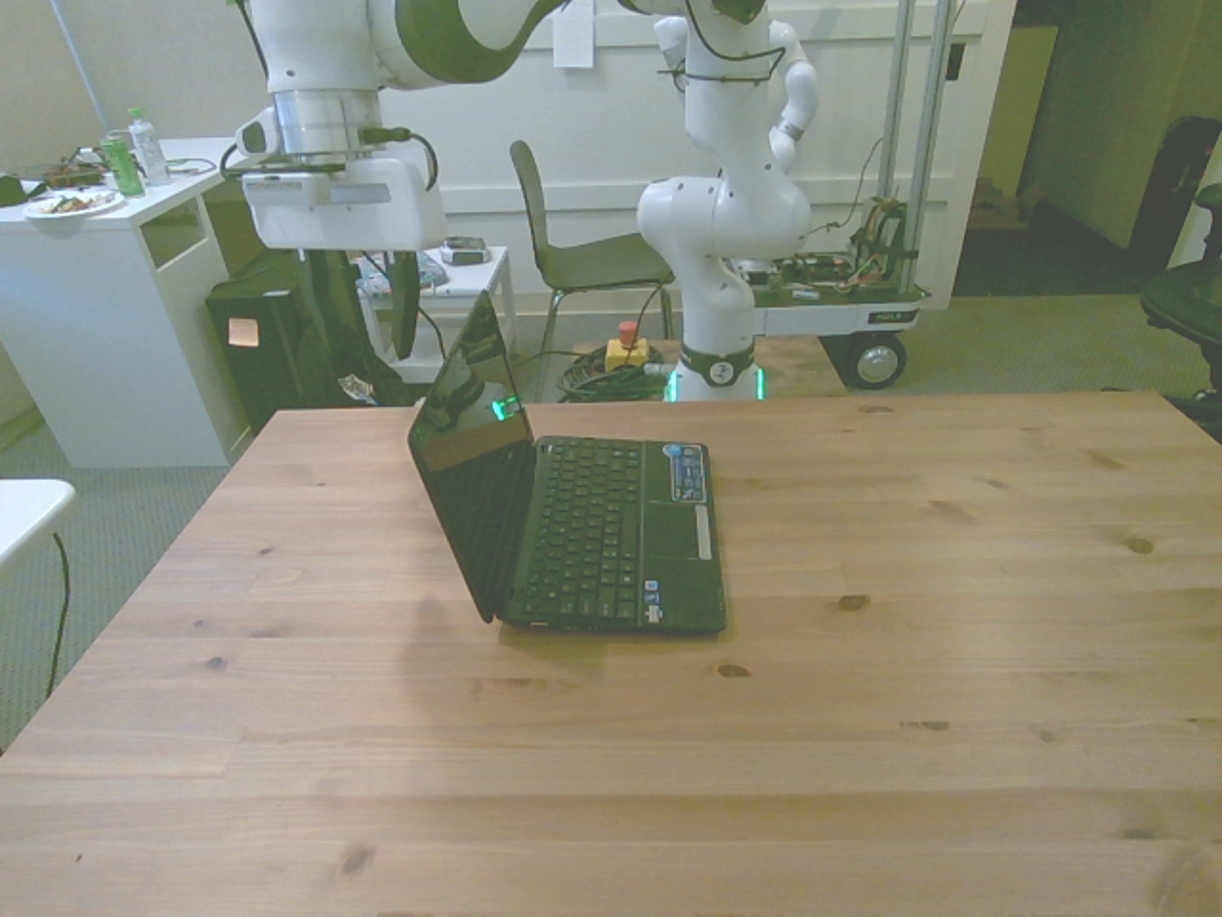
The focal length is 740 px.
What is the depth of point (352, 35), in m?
0.592
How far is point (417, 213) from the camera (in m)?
0.609
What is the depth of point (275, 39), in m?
0.576
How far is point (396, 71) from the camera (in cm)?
63.6
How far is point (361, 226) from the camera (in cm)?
63.9
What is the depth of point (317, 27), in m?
0.573
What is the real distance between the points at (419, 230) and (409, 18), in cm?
15.4
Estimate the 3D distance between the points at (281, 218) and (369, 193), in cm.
11.0
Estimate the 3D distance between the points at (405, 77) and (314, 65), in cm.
8.2
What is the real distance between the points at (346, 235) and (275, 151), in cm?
8.4
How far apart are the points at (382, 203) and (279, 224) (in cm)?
12.9
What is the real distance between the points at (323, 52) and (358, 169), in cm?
8.6
